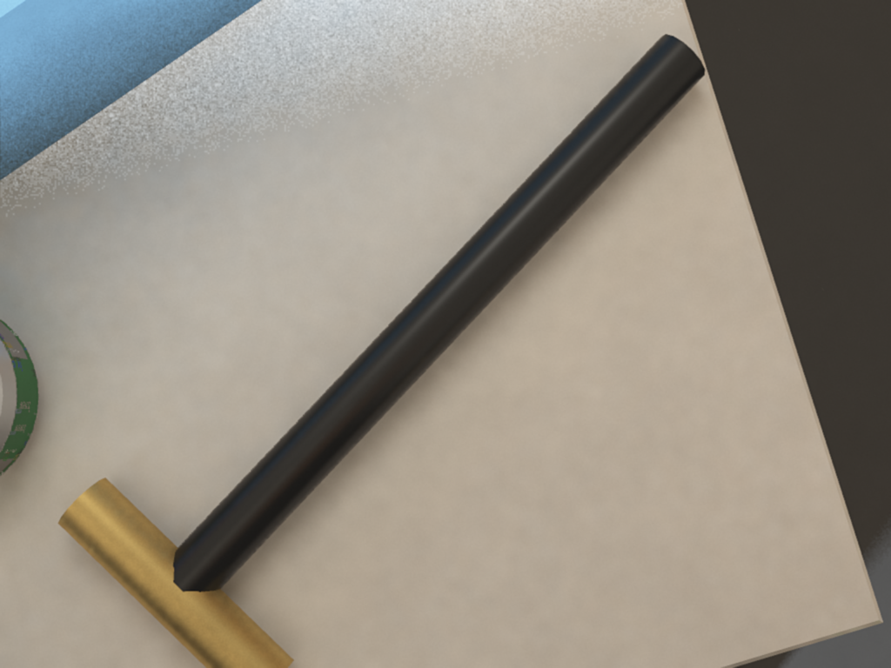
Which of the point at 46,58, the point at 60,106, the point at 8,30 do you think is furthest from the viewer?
the point at 60,106

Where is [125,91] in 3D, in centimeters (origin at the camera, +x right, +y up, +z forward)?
(-14.1, 10.7, 52.8)

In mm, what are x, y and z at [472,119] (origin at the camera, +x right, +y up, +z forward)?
(12, 94, 528)

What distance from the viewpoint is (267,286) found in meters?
0.523

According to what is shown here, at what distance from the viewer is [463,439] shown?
1.697 feet

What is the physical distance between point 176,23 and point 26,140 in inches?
3.19

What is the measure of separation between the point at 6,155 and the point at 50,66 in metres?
0.063

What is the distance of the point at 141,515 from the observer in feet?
1.644

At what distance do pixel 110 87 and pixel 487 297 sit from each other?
0.185 meters

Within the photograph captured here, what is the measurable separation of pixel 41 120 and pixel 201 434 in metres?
0.148

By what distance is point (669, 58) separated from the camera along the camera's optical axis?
503mm

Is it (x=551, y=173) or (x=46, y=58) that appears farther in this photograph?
(x=551, y=173)

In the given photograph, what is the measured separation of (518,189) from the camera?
50.8 centimetres

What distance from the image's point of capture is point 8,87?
45.7cm

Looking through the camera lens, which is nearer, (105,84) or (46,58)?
(46,58)

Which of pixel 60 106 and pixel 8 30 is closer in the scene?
pixel 8 30

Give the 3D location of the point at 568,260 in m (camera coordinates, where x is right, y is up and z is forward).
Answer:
(0.054, 0.032, 0.523)

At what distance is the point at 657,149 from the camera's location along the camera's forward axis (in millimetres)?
526

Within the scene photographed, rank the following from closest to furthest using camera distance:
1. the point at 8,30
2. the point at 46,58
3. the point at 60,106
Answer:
the point at 8,30
the point at 46,58
the point at 60,106

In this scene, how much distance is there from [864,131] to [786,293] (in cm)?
17.5

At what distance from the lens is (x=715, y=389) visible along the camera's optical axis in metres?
0.518

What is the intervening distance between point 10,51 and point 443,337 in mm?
198

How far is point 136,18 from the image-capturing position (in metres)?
0.473
